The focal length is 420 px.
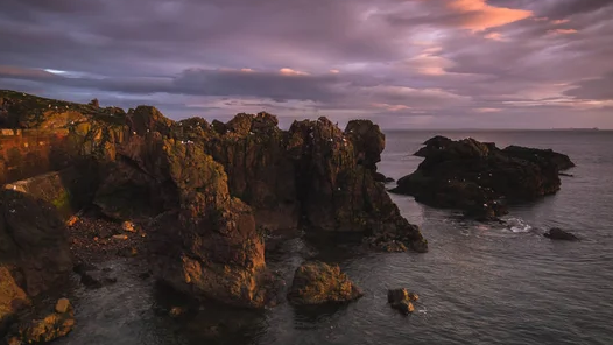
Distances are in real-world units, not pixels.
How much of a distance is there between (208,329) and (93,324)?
956 cm

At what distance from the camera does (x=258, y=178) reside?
2883 inches

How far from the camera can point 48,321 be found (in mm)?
32882

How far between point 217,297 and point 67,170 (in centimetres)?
4279

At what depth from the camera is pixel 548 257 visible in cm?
5617

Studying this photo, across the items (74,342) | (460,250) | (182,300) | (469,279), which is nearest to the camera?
(74,342)

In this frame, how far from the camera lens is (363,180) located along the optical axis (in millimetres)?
72627

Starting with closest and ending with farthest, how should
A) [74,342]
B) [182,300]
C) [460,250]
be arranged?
[74,342] → [182,300] → [460,250]

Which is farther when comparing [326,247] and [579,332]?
[326,247]

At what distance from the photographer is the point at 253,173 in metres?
73.7

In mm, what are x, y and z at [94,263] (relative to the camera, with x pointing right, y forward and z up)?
(-24384, 47831, -10550)

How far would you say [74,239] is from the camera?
5332cm

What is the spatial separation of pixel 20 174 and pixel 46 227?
26.8 m

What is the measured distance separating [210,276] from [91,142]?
52210mm

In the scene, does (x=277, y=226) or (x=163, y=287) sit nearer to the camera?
(x=163, y=287)

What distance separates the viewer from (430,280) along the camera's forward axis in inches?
1858

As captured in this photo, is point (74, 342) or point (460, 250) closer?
point (74, 342)

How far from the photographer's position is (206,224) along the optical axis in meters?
40.4

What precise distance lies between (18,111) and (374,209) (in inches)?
2659

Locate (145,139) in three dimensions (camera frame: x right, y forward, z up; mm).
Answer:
(-25279, 64933, 5190)

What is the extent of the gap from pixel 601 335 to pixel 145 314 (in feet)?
130

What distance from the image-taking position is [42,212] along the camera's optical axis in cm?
4257

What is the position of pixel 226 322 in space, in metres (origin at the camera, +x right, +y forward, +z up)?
(-6.94, 36.23, -13.02)
